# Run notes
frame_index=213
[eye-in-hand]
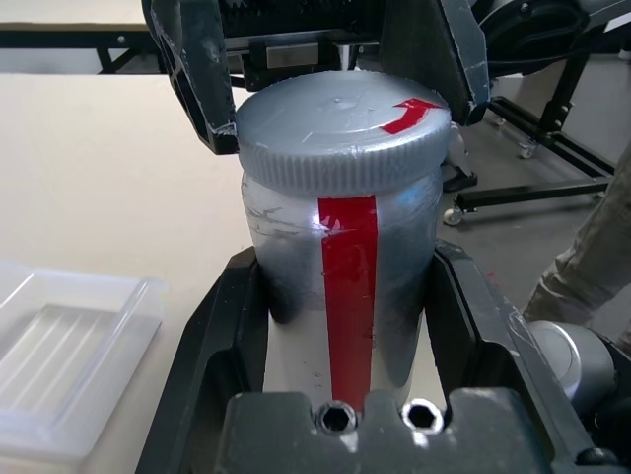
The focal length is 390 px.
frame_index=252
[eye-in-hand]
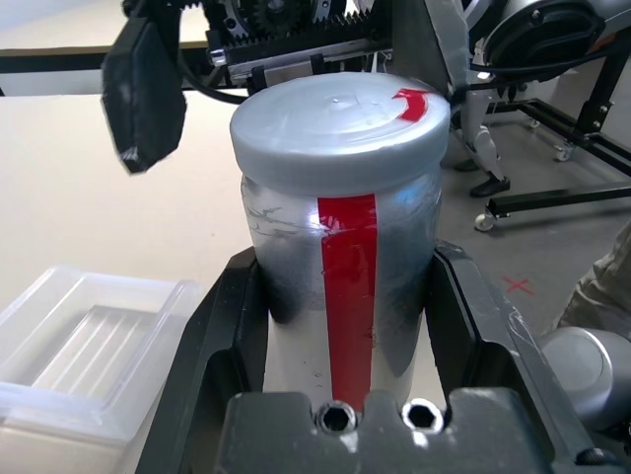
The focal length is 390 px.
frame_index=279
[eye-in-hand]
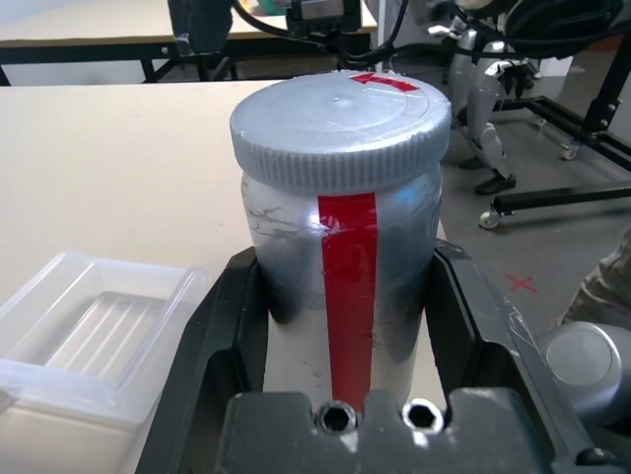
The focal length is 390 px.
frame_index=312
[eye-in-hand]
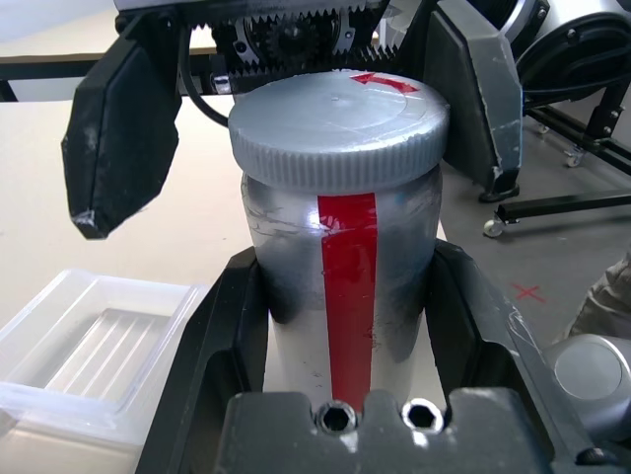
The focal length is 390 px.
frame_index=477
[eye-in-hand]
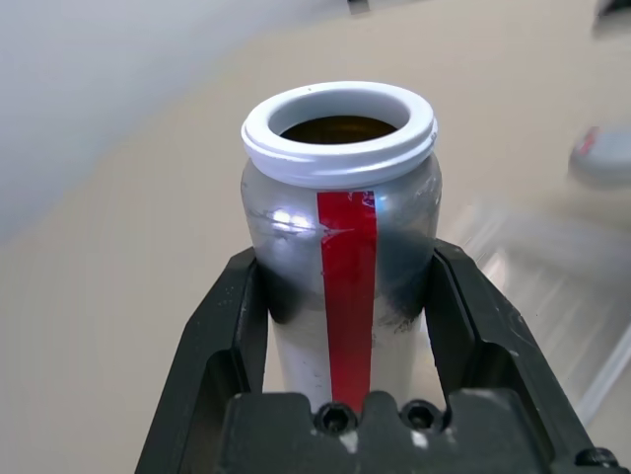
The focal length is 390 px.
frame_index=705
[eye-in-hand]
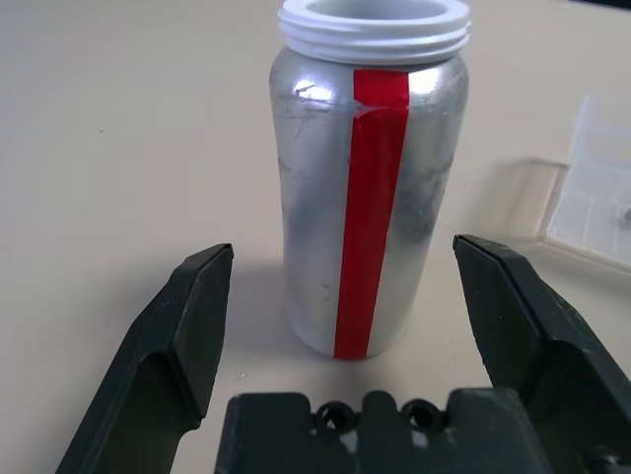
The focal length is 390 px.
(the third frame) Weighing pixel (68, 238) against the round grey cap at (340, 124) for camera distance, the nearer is the round grey cap at (340, 124).
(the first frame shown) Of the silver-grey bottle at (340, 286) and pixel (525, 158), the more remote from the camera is pixel (525, 158).
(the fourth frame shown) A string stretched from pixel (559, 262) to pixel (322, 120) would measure 1.409 m.
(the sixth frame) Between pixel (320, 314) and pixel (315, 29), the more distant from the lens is pixel (320, 314).
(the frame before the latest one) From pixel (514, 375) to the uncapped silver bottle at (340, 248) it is 0.040 m.
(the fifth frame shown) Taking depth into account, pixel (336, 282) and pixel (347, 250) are 0.009 m apart.
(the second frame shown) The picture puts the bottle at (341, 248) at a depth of 0.085 m.
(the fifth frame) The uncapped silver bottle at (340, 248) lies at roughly 0.082 m from the camera.
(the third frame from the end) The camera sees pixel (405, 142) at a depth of 0.076 m.
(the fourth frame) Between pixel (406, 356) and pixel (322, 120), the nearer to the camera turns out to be pixel (322, 120).
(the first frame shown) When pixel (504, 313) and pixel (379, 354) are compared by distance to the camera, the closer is pixel (504, 313).
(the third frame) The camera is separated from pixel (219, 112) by 0.590 m.
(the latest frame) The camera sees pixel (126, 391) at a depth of 0.068 m.
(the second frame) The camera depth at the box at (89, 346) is 0.260 m.
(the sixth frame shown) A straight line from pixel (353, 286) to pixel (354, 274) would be 0.005 m long.
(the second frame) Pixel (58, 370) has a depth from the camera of 0.243 m.
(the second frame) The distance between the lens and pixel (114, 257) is 0.332 m.
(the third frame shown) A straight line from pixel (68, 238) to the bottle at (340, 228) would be 0.340 m long.
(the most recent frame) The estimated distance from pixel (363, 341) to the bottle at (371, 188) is 0.064 m.
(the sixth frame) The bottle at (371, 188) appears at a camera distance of 0.098 m.
